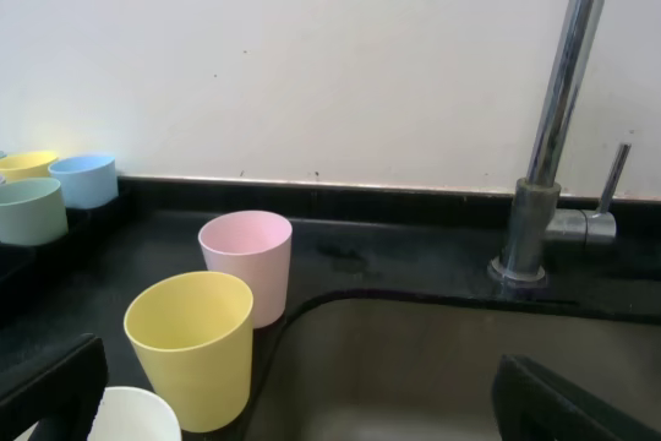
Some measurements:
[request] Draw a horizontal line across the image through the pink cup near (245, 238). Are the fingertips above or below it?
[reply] In the image, the fingertips are below the pink cup near (245, 238).
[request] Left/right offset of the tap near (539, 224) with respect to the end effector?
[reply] Around 21.7 centimeters to the right.
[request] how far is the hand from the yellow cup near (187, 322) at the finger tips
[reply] It measures 20.4 centimeters.
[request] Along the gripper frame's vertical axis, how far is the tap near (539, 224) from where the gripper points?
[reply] For the arm to point straight at the tap near (539, 224), its up/down shift in the gripper's frame is 9.9 centimeters down.
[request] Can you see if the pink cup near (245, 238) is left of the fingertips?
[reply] yes
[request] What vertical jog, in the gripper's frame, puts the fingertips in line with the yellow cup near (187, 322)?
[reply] You'd move 11.8 centimeters down.
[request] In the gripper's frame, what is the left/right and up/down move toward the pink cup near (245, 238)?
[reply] Shift 5.4 centimeters to the left and 10.9 centimeters down.
